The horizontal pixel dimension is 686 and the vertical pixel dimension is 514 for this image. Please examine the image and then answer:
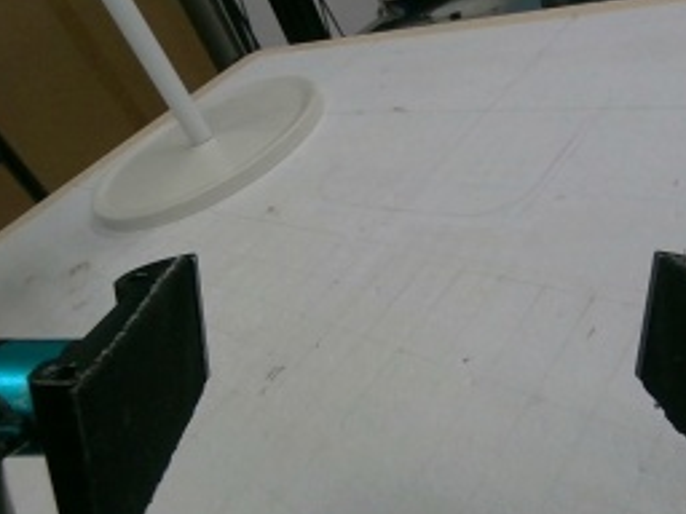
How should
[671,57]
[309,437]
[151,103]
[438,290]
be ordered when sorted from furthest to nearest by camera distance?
[151,103], [671,57], [438,290], [309,437]

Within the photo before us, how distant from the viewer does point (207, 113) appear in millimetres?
551

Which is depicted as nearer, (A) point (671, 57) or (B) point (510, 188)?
(B) point (510, 188)

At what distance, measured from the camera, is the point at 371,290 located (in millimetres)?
265

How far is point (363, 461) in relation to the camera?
0.195 metres

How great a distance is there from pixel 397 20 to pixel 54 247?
2321 mm

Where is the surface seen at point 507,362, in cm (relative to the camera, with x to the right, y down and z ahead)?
(5.8, 3.7, 20.2)

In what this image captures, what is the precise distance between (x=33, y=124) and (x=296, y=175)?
161.0 cm

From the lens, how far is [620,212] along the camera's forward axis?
23.7 cm

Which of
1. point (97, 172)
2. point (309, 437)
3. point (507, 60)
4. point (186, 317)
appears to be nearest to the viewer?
point (186, 317)

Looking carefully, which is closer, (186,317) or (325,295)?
(186,317)

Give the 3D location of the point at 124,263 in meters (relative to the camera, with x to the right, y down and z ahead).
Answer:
(-0.147, 0.005, 0.398)

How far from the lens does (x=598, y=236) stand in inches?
9.10

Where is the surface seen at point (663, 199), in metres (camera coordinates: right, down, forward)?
(0.130, -0.023, 0.232)

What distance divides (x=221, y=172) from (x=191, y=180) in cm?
3.0

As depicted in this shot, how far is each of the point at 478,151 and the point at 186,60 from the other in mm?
1838

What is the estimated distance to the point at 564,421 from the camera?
0.176m

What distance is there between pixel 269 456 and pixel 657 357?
0.506ft

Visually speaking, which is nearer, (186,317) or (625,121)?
(186,317)

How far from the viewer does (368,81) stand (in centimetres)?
47.7

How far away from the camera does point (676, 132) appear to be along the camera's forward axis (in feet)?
0.862

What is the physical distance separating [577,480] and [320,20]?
1.495m

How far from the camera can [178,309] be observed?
93mm
